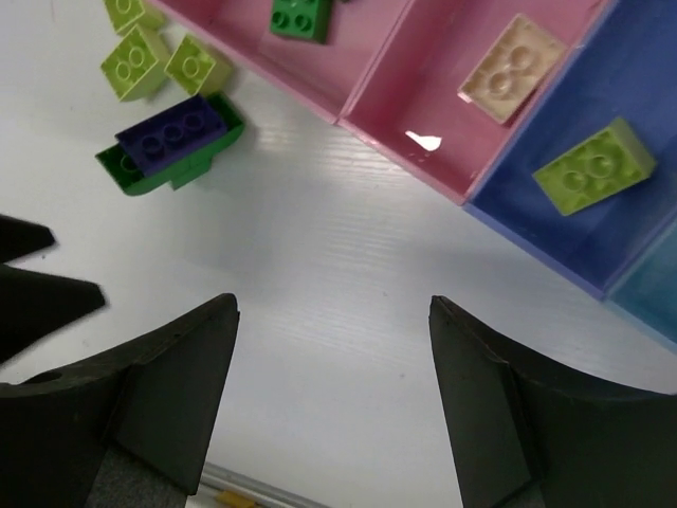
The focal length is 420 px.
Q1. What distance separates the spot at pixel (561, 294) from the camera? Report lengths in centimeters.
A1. 25.8 centimeters

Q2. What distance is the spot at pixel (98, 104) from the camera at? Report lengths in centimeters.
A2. 34.1 centimeters

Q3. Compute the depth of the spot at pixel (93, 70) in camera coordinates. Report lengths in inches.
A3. 13.2 inches

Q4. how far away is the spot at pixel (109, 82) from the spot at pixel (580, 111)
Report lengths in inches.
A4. 12.7 inches

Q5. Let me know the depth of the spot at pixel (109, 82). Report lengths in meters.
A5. 0.307 meters

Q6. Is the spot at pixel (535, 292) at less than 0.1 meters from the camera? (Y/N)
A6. N

